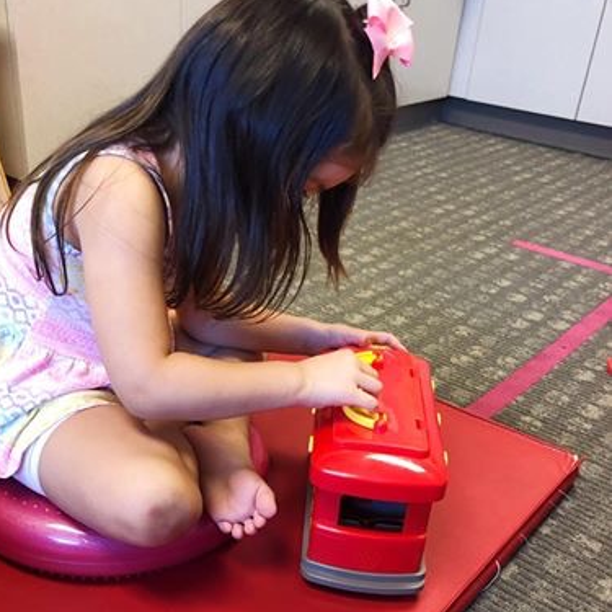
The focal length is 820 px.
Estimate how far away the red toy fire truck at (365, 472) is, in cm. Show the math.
Edges: (386, 348), (368, 595)
True span ≈ 22.6 cm
Span in the image = √((386 − 368)² + (595 − 348)²) = 248 px
Depth = focal length × true span / span in the image = 820 × 22.6 / 248 = 74.7 cm
